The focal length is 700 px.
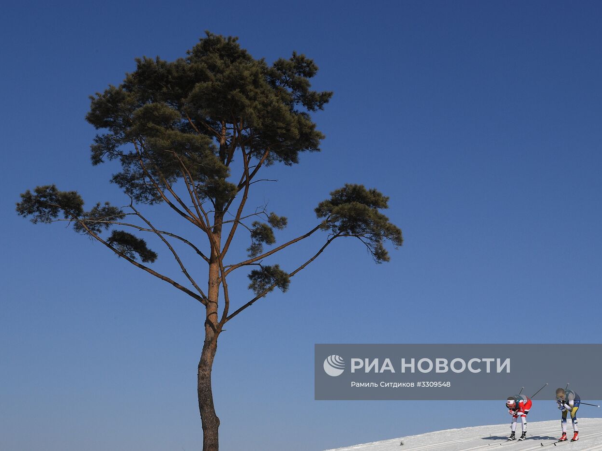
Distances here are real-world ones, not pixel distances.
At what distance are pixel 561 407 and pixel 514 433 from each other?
2364 mm

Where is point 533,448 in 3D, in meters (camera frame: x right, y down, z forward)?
(6.20, 5.97, 18.46)

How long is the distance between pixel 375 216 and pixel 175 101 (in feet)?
28.0

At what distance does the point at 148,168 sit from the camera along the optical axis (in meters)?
25.6

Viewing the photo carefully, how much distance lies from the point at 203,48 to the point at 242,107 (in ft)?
12.8

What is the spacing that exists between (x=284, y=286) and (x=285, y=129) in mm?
5615

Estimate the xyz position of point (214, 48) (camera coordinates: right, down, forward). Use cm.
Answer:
(-321, -658, 2590)

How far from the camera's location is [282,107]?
79.2ft

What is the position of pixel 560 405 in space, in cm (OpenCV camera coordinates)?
(716, 499, 1908)

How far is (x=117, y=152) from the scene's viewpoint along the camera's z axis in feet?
85.8

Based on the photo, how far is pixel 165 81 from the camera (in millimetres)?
25680

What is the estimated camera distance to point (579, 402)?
750 inches

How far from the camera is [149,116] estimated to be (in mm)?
23024

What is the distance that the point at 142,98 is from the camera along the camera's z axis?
1010 inches

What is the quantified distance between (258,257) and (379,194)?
481 centimetres

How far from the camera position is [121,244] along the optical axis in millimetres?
25853

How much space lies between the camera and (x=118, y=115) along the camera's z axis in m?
25.3

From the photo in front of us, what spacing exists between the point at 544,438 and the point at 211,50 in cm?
1749
